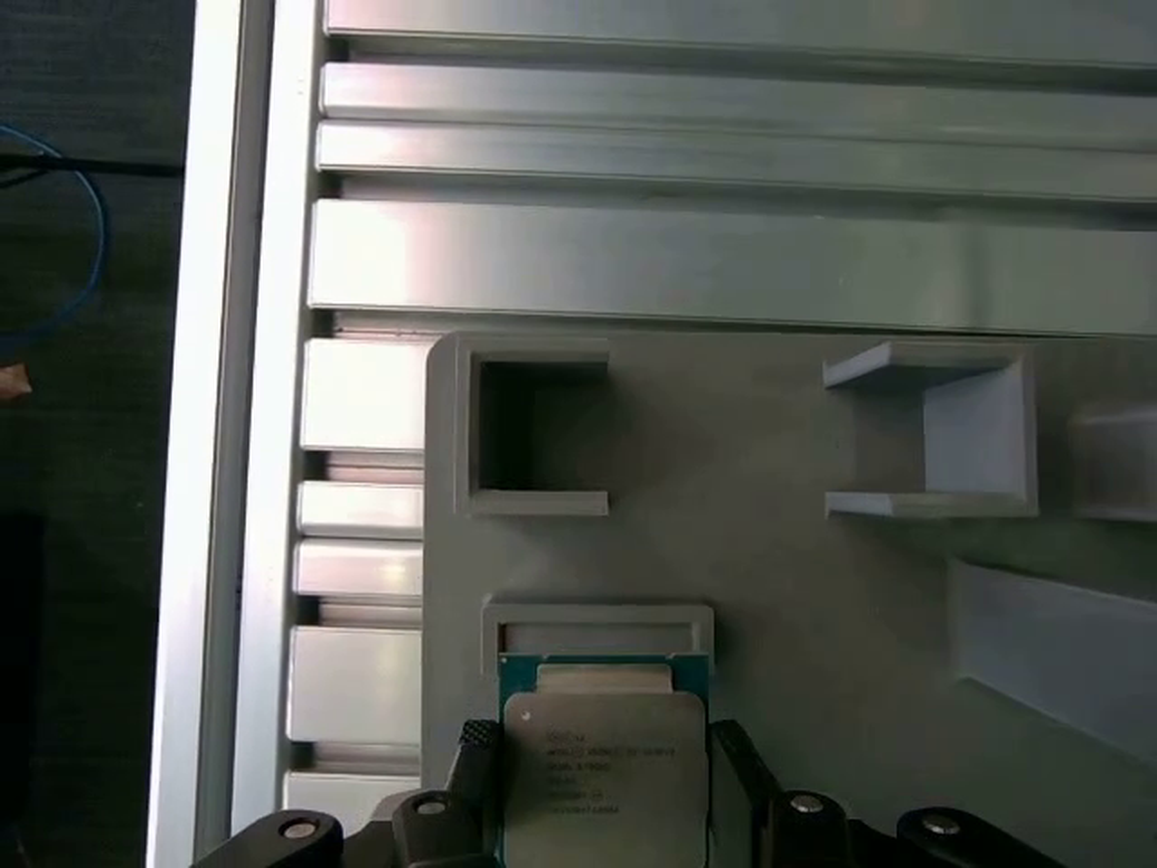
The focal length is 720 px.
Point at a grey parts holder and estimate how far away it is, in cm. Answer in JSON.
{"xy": [946, 411], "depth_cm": 18.2}
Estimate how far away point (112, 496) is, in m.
1.029
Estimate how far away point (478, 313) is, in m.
0.200
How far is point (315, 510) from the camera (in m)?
0.198
